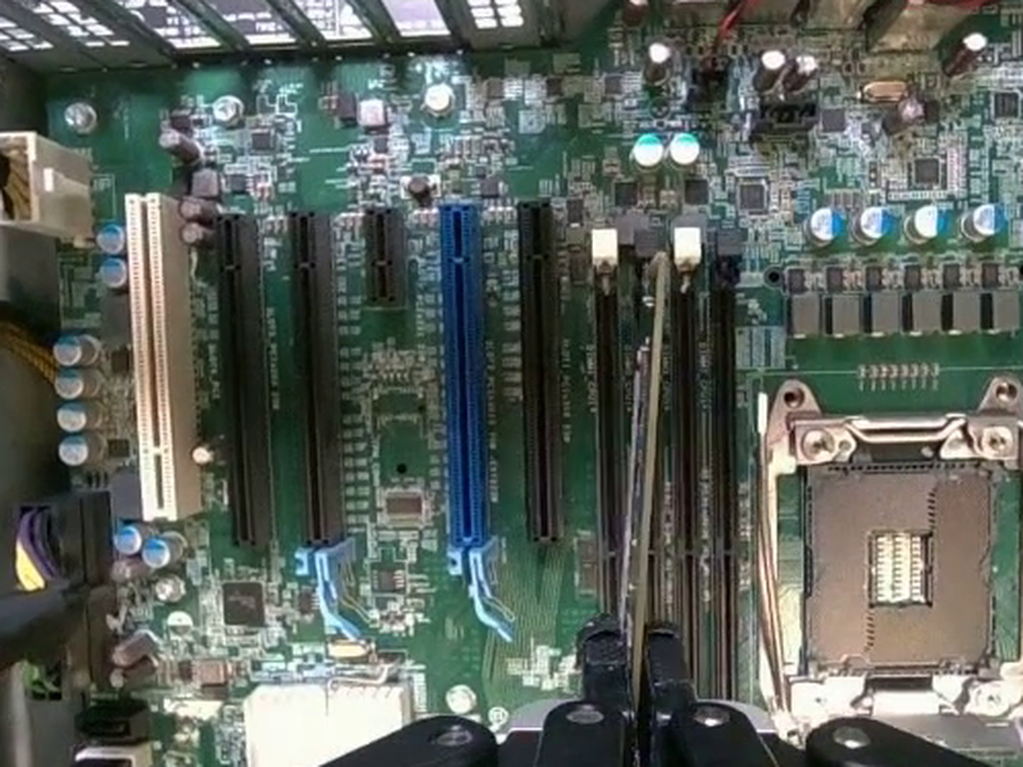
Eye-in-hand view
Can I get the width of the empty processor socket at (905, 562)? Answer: Approx. 4.8cm
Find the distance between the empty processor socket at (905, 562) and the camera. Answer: Approx. 21.7cm
